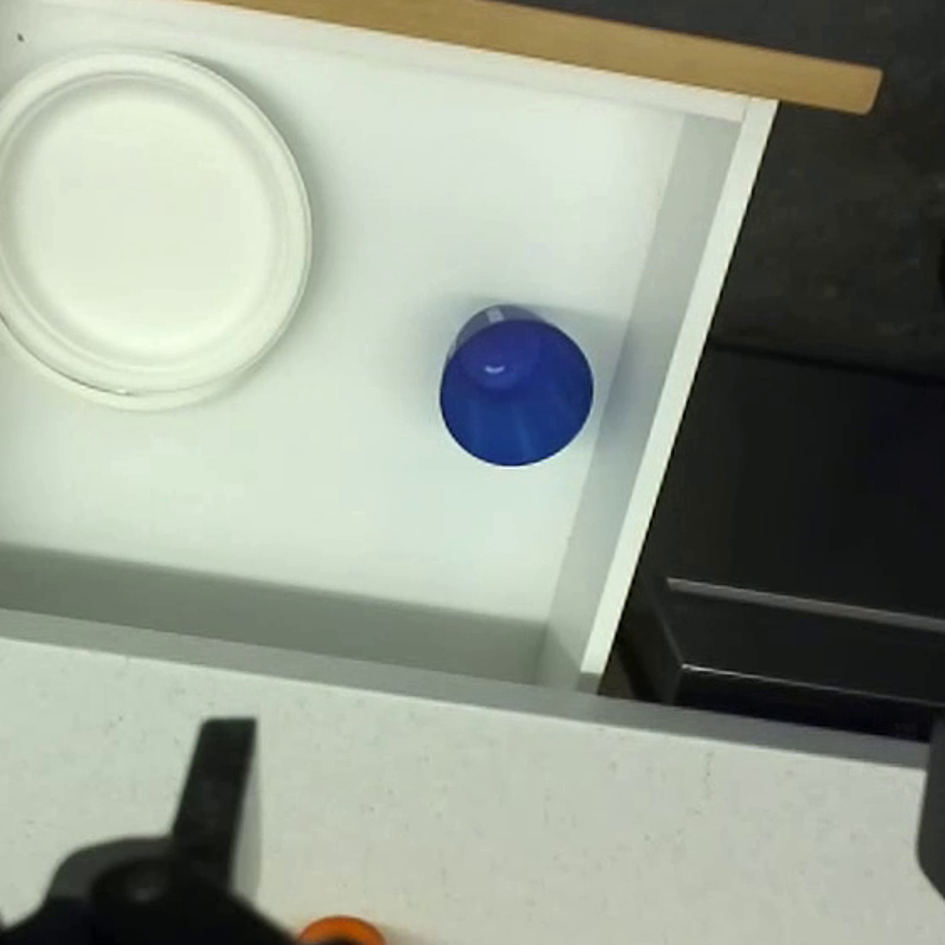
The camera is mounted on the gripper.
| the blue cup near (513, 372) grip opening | 7.6 cm. |
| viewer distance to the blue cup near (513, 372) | 60.7 cm. |
